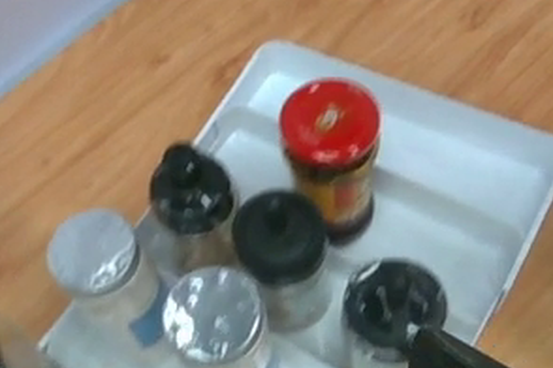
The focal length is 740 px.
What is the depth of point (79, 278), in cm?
44.1
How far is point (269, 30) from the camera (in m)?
0.70
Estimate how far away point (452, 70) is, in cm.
65.0
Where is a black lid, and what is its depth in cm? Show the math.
Position in the image: (281, 241)
Opposite edges: (280, 190), (280, 284)
Span in pixels = 284 - 190 = 94 px
Actual span: about 6.3 cm
Distance = focal length * actual span / span in pixels = 740 * 6.3 / 94 = 49.6 cm
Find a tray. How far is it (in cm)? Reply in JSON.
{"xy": [469, 177], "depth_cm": 59.7}
